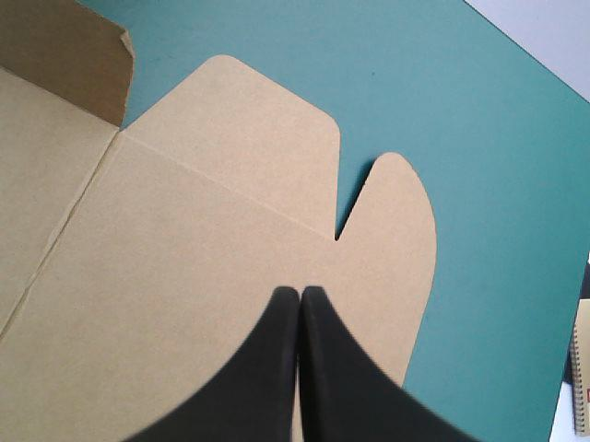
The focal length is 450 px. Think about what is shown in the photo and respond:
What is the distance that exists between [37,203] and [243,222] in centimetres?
13.8

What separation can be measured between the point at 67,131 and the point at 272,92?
0.155 meters

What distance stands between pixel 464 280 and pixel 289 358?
1.239 feet

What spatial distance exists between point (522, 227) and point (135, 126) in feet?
1.246

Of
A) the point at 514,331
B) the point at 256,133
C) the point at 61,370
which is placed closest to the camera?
the point at 61,370

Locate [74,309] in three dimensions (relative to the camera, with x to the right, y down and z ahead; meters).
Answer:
(-0.141, 0.071, 0.295)

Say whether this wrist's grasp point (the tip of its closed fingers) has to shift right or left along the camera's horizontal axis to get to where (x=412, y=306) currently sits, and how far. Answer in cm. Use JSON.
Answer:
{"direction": "right", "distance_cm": 10.2}

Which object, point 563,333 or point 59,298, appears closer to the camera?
point 59,298

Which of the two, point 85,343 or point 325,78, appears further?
point 325,78

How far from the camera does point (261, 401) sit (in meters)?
0.069

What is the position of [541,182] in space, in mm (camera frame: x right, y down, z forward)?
(262, -18, 487)

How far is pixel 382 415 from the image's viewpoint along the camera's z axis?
0.216ft

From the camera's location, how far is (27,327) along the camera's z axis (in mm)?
283

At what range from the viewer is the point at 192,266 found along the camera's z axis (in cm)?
32.8

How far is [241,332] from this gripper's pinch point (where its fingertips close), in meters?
0.226

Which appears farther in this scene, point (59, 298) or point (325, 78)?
point (325, 78)

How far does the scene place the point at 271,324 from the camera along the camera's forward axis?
96 millimetres

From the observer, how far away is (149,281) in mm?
315

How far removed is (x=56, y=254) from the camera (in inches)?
11.62

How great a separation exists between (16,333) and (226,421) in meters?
0.274

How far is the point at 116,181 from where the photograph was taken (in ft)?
1.038

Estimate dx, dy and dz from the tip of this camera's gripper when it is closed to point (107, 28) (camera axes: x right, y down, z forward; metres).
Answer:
(-0.101, -0.124, 0.124)

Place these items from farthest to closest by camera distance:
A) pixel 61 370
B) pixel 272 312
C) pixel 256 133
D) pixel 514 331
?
pixel 514 331 > pixel 256 133 > pixel 61 370 > pixel 272 312

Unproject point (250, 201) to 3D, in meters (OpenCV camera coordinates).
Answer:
(-0.034, 0.001, 0.353)

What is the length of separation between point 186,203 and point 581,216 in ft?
1.408

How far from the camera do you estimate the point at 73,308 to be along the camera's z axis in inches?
11.60

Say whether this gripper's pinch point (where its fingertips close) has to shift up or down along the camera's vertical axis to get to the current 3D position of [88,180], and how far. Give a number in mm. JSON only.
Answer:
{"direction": "up", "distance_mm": 45}
